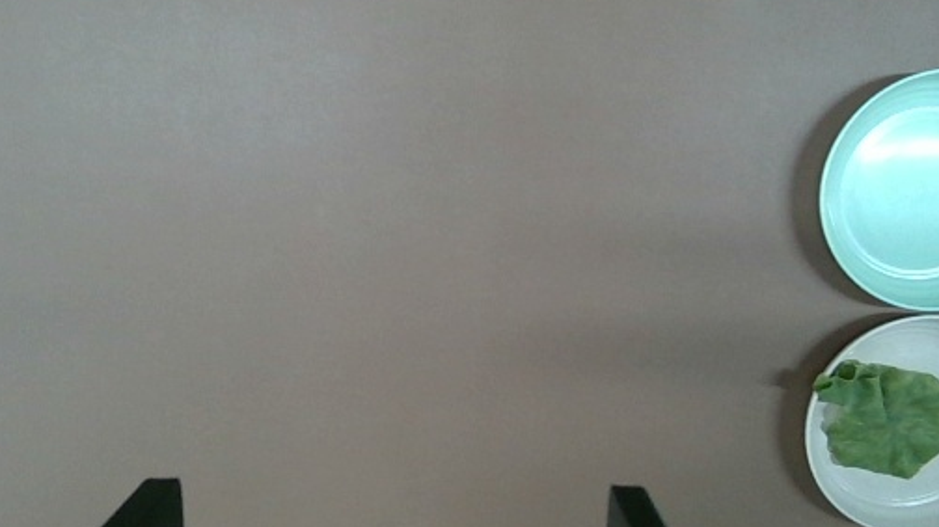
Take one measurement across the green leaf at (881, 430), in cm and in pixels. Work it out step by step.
Real size ≈ 9.4 cm
Edges: (873, 472), (894, 368)
Apparent size = √((894 - 873)² + (472 - 368)²) = 106 px
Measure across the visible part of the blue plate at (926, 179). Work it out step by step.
Real size ≈ 19.5 cm
Edges: (925, 73), (925, 310)
Apparent size = 310 - 73 = 237 px
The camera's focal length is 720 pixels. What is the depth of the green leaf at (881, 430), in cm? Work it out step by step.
Depth = focal length · real size / apparent size = 720 · 9.4 / 106 = 63.8 cm
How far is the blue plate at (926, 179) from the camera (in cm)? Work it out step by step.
Depth = focal length · real size / apparent size = 720 · 19.5 / 237 = 59.2 cm
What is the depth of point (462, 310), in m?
0.62
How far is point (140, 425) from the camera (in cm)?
63.7
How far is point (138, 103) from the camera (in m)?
0.60
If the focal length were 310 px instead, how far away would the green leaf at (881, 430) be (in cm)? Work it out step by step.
Depth = focal length · real size / apparent size = 310 · 9.4 / 106 = 27.5 cm
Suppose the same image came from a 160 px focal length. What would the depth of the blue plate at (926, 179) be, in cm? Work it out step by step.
Depth = focal length · real size / apparent size = 160 · 19.5 / 237 = 13.2 cm
